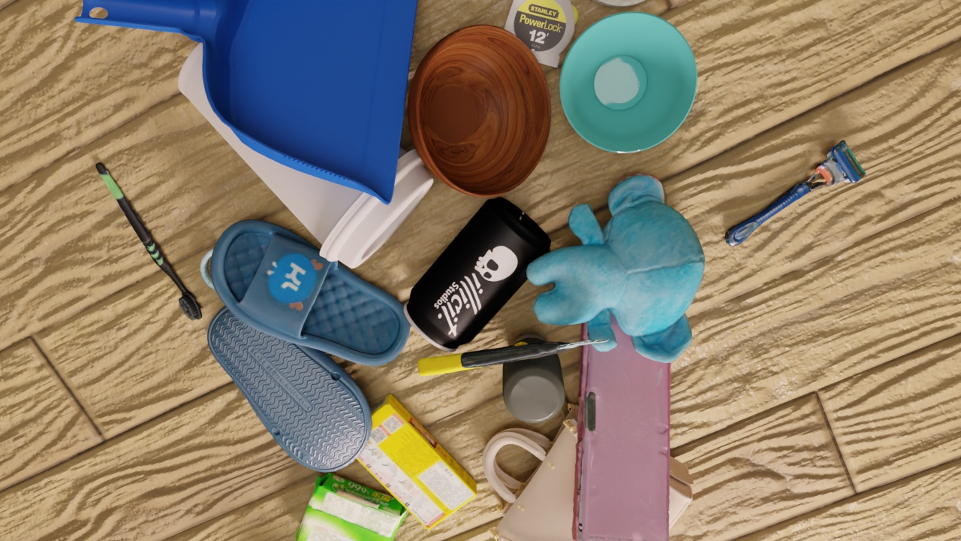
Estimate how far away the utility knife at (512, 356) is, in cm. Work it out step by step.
Edges: (418, 368), (607, 341)
Actual span across the view ~ 18.0 cm
Apparent span = sqrt((607 - 418)**2 + (368 - 341)**2) = 191 px
Focal length ~ 690 px
Distance from the camera = focal length * actual span / apparent span = 690 * 18.0 / 191 = 65.0 cm
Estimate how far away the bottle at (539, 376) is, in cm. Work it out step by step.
Edges: (534, 335), (534, 424)
Actual span across the view ~ 8.9 cm
Apparent span = 424 - 335 = 89 px
Distance from the camera = focal length * actual span / apparent span = 690 * 8.9 / 89 = 69.0 cm
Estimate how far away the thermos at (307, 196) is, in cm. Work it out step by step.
Edges: (178, 74), (424, 196)
Actual span across the view ~ 25.2 cm
Apparent span = sqrt((424 - 178)**2 + (196 - 74)**2) = 275 px
Distance from the camera = focal length * actual span / apparent span = 690 * 25.2 / 275 = 63.2 cm
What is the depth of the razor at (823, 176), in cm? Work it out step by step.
Edges: (729, 245), (851, 149)
Actual span across the view ~ 15.2 cm
Apparent span = sqrt((851 - 729)**2 + (245 - 149)**2) = 155 px
Distance from the camera = focal length * actual span / apparent span = 690 * 15.2 / 155 = 67.7 cm
